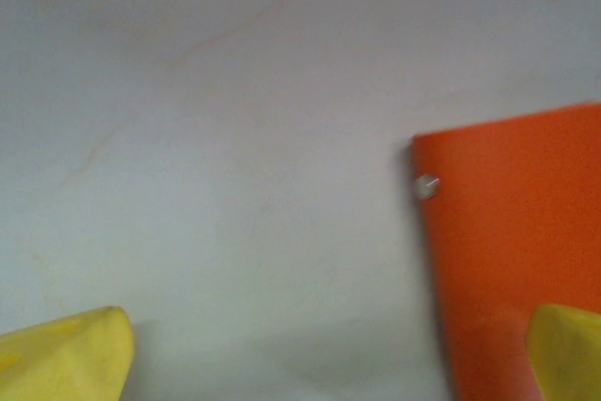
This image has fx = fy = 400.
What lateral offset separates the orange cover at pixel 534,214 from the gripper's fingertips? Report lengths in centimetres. Right 5.7cm.
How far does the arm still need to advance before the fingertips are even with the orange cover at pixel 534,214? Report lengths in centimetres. 2.5cm.
